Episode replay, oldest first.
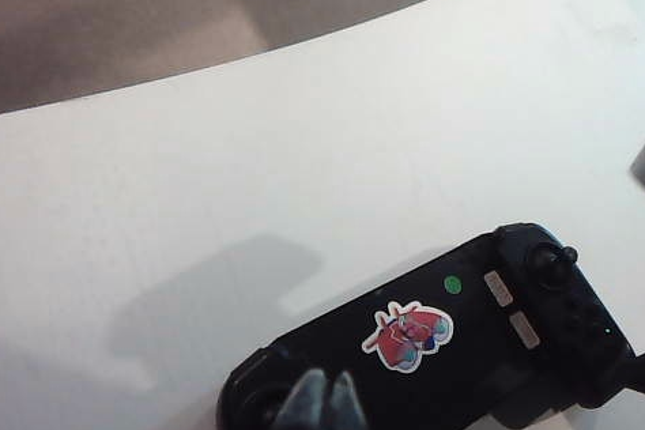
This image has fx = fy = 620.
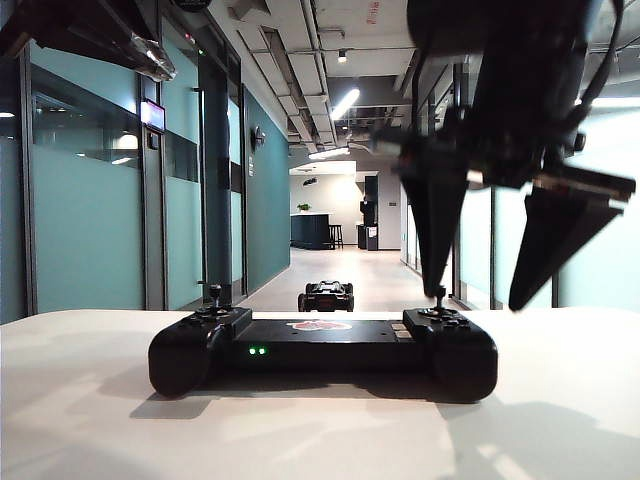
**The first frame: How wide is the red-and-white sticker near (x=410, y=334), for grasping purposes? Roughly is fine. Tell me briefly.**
Around 35 millimetres across.

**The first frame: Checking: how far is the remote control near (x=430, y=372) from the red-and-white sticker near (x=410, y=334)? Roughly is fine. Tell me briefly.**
21 millimetres or so.

